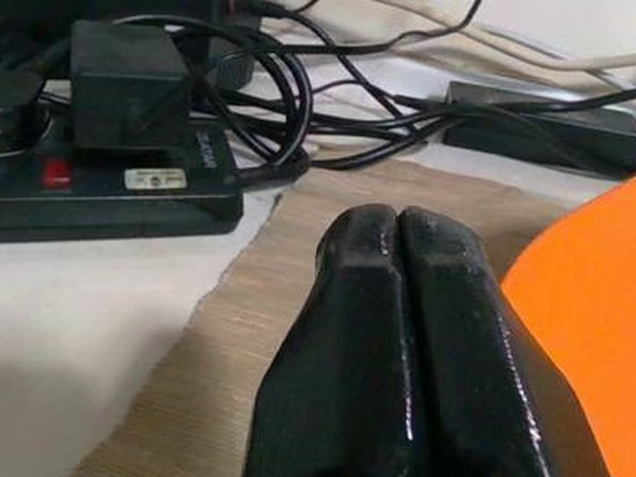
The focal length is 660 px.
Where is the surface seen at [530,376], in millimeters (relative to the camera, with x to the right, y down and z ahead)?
(20, 13, 63)

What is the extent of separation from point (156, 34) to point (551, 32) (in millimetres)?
298

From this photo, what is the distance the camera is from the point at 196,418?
202 millimetres

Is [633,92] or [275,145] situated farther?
[633,92]

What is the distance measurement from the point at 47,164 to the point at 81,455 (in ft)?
0.447

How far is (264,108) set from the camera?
39.4 cm

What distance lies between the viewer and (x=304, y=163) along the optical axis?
350 mm

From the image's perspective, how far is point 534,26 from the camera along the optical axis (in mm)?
452

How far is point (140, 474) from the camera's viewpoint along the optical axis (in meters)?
0.182

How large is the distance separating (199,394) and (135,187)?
10.7 cm

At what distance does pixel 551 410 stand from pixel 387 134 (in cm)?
32.8

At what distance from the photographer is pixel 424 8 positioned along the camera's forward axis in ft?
1.500

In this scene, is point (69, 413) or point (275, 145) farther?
point (275, 145)

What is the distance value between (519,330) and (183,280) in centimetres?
21.2

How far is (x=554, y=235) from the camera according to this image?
148 millimetres

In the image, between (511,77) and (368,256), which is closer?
(368,256)

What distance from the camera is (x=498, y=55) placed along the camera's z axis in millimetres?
456

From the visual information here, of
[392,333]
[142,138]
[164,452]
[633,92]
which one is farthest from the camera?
[633,92]

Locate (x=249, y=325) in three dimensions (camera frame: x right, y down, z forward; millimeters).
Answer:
(-25, 31, 243)

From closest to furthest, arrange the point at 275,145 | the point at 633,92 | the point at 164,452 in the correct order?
the point at 164,452
the point at 275,145
the point at 633,92

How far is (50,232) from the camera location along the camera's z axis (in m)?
0.275

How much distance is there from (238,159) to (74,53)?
0.117 metres

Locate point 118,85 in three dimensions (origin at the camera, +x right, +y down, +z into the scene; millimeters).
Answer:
(-75, -57, 242)
